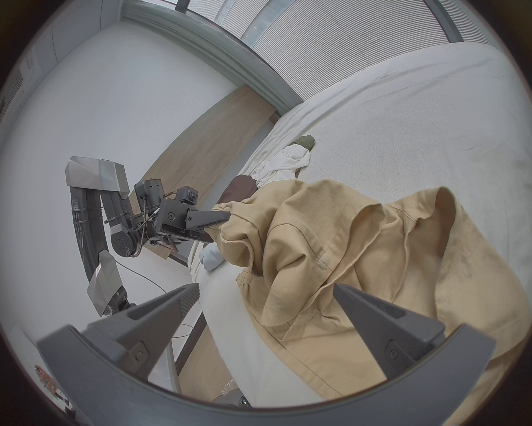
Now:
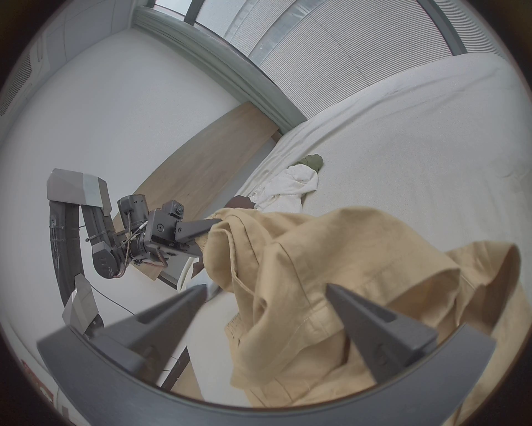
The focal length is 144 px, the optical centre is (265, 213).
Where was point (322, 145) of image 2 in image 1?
[315, 127]
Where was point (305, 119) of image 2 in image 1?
[302, 100]
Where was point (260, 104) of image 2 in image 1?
[257, 87]
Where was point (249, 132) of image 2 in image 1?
[247, 115]
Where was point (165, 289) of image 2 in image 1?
[175, 266]
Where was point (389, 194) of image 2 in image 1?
[362, 165]
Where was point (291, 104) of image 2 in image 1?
[287, 86]
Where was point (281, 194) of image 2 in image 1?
[278, 169]
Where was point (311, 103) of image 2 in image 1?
[309, 85]
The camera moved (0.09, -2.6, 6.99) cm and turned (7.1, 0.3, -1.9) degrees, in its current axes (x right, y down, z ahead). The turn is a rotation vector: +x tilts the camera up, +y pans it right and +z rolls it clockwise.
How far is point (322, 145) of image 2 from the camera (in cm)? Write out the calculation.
Same point in image 1: (315, 127)
Lens distortion: too large to triangulate
Depth ≈ 45.8 cm
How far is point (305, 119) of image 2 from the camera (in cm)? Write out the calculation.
Same point in image 1: (302, 100)
Lens distortion: too large to triangulate
Depth ≈ 104.1 cm
